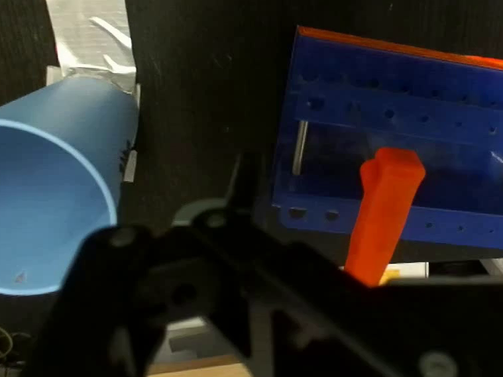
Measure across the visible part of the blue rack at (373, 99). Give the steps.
True span ≈ 11.4 cm
Edge pixels: (419, 240), (452, 61)
Apparent span = sqrt((452 - 419)^2 + (240 - 61)^2) = 182 px
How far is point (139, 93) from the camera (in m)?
0.333
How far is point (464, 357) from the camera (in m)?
0.070
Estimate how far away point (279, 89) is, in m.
0.344
